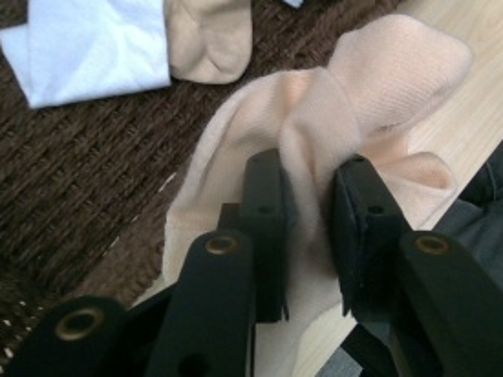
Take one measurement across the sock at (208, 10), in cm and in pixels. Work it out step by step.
Physical span ≈ 5.3 cm
Edges: (165, 10), (249, 10)
Span in the image = 249 − 165 = 84 px
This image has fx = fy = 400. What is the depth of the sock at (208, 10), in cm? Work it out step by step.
Distance from the camera = focal length × physical span ÷ span in the image = 400 × 5.3 ÷ 84 = 25.2 cm
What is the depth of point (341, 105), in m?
0.097
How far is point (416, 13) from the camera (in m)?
0.300
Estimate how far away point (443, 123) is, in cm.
31.0
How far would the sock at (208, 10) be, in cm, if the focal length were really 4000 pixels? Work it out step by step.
Distance from the camera = focal length × physical span ÷ span in the image = 4000 × 5.3 ÷ 84 = 252.4 cm
